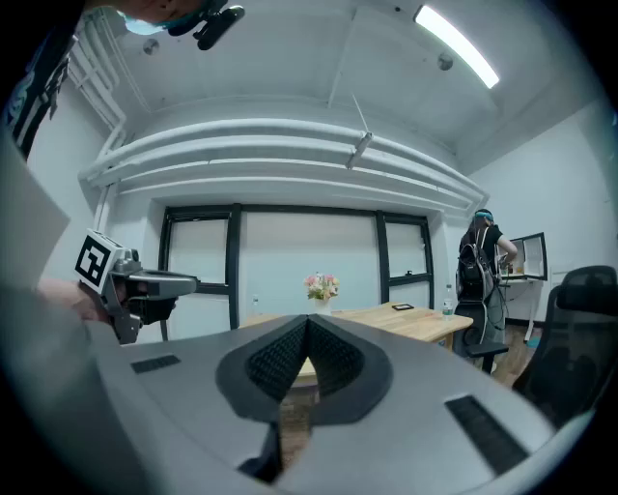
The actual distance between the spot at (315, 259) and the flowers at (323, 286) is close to 95.0 cm.
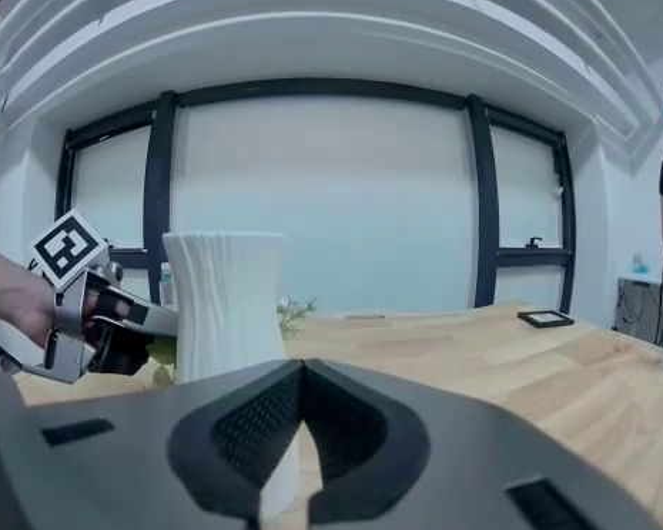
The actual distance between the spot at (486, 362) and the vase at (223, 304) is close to 48.6 cm.
